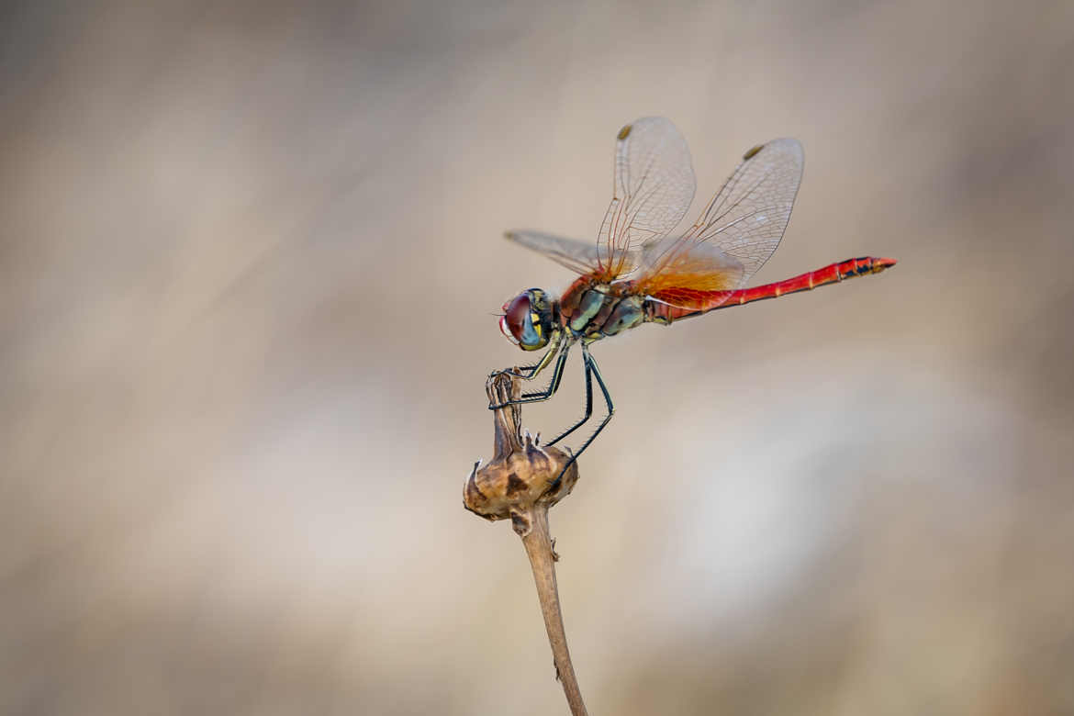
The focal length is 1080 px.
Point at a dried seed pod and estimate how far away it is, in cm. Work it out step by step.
Position in the image: (516, 464)
Endpoints: (509, 375), (519, 526)
Span in the image = sqrt((519 - 509)**2 + (526 - 375)**2) = 151 px
Real span ~ 1.2 cm
Distance from the camera = focal length * real span / span in the image = 1080 * 1.2 / 151 = 8.6 cm
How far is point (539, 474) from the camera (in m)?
0.087
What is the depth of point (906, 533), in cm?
14.4
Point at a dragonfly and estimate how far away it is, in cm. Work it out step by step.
Position in the image: (659, 259)
Endpoints: (495, 372), (801, 162)
Span in the image = sqrt((801 - 495)**2 + (372 - 162)**2) = 371 px
Real span ~ 3.9 cm
Distance from the camera = focal length * real span / span in the image = 1080 * 3.9 / 371 = 11.4 cm
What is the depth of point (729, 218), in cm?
11.5
